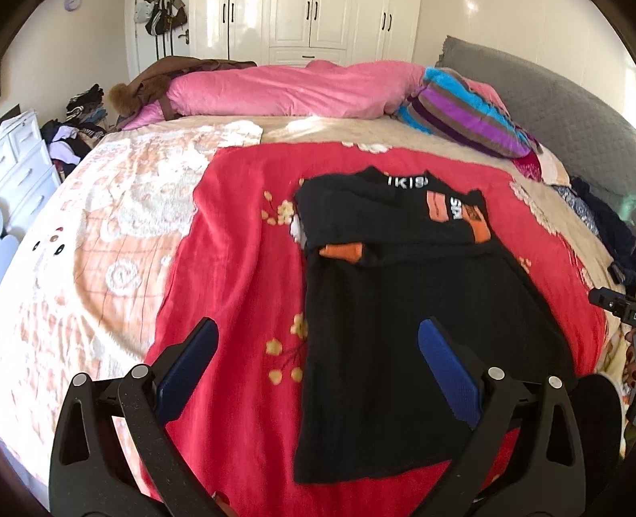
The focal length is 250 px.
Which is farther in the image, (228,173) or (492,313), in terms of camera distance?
(228,173)

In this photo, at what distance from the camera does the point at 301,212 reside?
356 mm

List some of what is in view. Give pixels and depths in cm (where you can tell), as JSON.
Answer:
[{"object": "pink duvet", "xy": [285, 93], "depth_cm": 67.0}, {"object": "red flowered blanket", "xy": [237, 246], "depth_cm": 31.2}, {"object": "grey headboard", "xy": [537, 93]}, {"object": "striped cushion", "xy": [465, 113], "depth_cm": 61.4}, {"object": "black garment", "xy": [402, 318], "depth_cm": 26.1}]

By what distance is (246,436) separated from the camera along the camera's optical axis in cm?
16.8

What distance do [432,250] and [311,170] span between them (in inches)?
10.41

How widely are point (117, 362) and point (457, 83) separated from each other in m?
1.010

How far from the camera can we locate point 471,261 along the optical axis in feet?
1.072

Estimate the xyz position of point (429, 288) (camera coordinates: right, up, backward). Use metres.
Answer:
(0.140, -0.039, -0.290)

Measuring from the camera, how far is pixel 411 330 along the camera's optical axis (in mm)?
251

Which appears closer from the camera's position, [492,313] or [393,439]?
[393,439]

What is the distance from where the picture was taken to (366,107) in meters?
0.719

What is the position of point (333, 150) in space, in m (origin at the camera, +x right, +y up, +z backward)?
(0.036, 0.241, -0.518)

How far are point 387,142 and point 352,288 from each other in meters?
0.541

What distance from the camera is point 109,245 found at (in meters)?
0.304

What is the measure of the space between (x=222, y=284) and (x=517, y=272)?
1.461 ft

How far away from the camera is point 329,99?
69.3 centimetres

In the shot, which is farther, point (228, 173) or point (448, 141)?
point (448, 141)

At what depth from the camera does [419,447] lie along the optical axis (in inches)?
6.42
